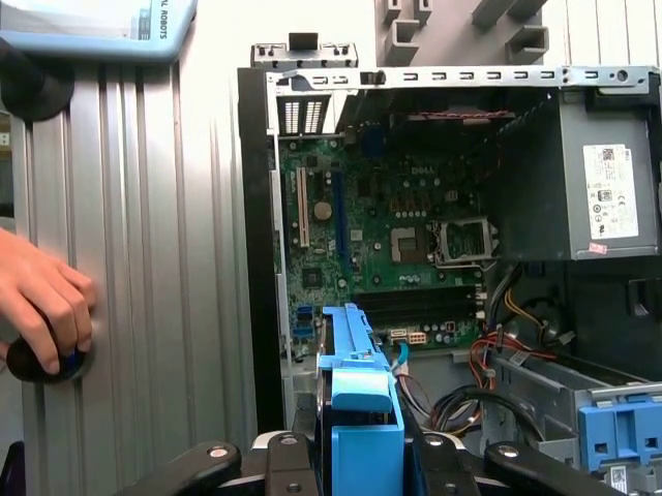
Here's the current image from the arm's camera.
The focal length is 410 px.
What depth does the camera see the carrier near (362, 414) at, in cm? The camera sees the carrier near (362, 414) at a depth of 12.1 cm.
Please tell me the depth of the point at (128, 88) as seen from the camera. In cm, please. In camera coordinates, the point at (128, 88) has a depth of 45.9 cm.
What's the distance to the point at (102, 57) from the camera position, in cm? The point at (102, 57) lies at roughly 42.8 cm from the camera.
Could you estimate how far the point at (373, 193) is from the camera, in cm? Measured from the camera, the point at (373, 193) is 46.4 cm away.
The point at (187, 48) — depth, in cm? The point at (187, 48) appears at a camera distance of 46.6 cm.
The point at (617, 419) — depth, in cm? The camera is separated from the point at (617, 419) by 32.2 cm.
